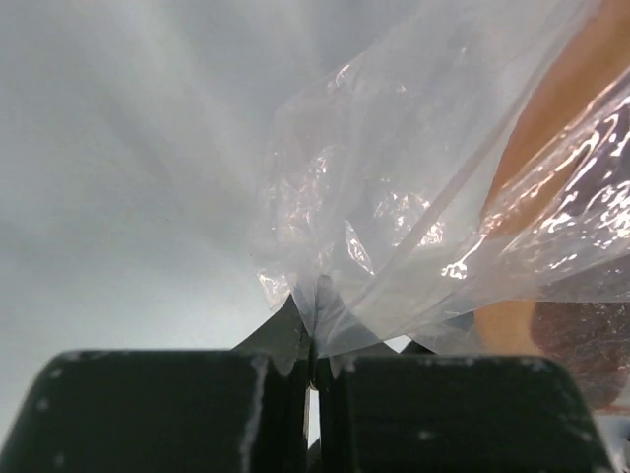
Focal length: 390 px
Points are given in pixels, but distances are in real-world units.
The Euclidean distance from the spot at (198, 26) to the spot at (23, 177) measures 10 centimeters.
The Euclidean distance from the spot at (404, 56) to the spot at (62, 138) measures 20 centimeters.
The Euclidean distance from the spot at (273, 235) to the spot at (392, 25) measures 15 centimeters.
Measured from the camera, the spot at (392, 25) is 24 centimeters away.
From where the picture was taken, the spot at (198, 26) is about 18 centimeters away.
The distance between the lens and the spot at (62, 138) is 16 centimeters.
